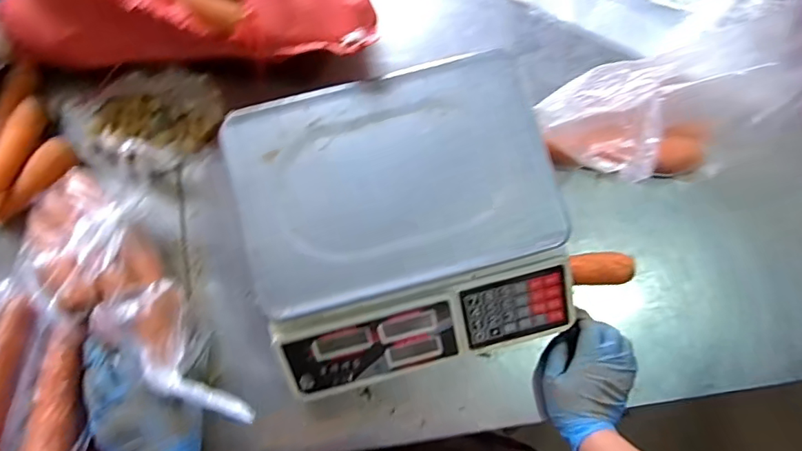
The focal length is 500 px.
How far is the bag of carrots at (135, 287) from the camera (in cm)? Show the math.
Edge pixels: (64, 175), (249, 423)
True size ≈ 33.4 cm
Apparent size = √((249 - 64)² + (423 - 175)²) = 309 px
Distance = focal length × true size / apparent size = 500 × 33.4 / 309 = 54.0 cm
